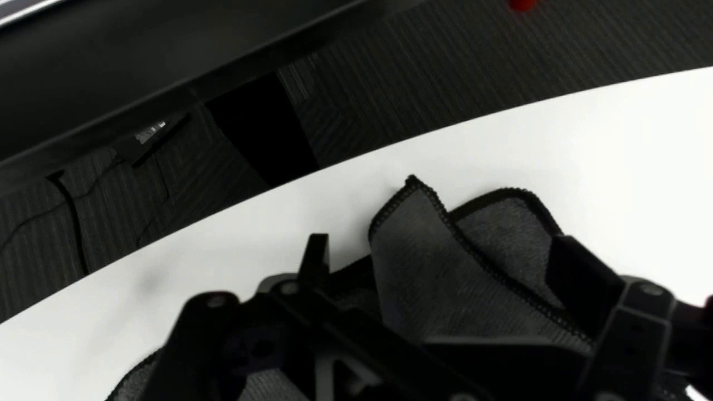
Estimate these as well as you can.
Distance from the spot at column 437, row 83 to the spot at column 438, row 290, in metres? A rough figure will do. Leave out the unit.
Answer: 0.98
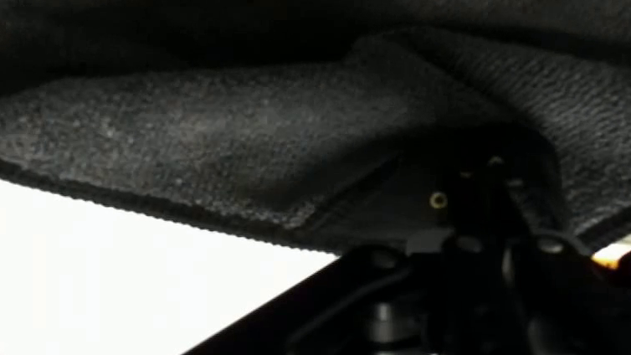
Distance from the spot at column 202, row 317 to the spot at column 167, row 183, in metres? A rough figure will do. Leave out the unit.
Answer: 0.20
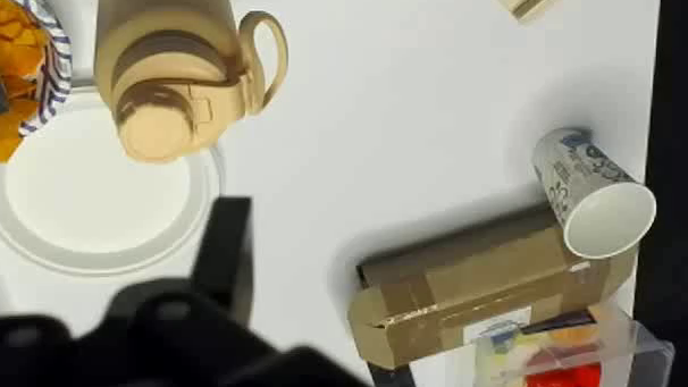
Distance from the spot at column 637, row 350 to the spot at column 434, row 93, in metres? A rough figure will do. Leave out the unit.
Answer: 0.35
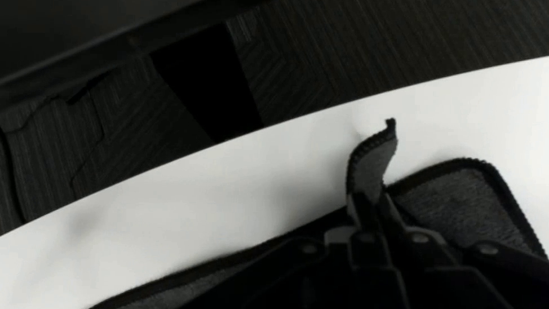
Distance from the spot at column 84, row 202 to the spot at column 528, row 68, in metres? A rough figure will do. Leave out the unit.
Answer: 0.24
